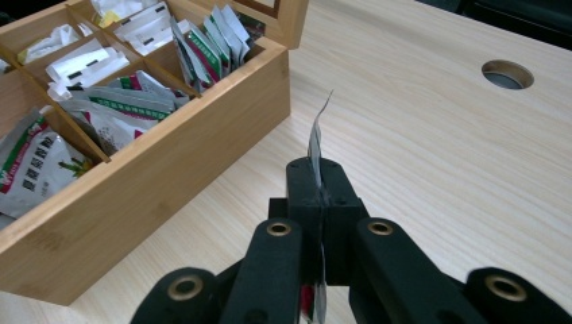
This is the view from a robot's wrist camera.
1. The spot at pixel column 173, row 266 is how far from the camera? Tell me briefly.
20.8 centimeters.
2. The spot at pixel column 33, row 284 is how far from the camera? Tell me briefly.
16.5 centimeters.
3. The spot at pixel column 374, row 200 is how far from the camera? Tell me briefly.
23.3 centimeters.
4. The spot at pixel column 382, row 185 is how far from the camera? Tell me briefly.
24.0 centimeters.
